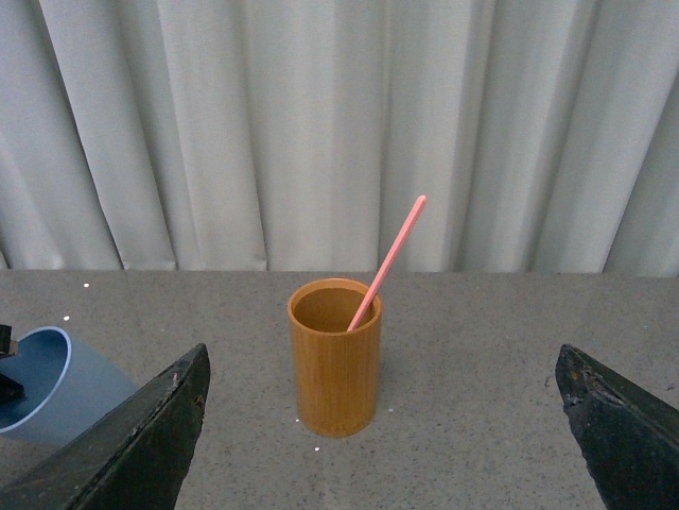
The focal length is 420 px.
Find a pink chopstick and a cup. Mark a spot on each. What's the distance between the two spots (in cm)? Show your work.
Pink chopstick: at (408, 223), depth: about 35.8 cm
Cup: at (335, 358), depth: about 34.7 cm
Difference in the image plane: about 12.8 cm
Depth difference = 35.8 - 34.7 = 1.1 cm
Straight-line distance = sqrt(difference in the image plane^2 + depth difference^2) = sqrt(12.8^2 + 1.1^2) = 12.8 cm
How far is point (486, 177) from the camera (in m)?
0.630
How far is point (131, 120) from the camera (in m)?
0.538
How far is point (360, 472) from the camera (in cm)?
37.2
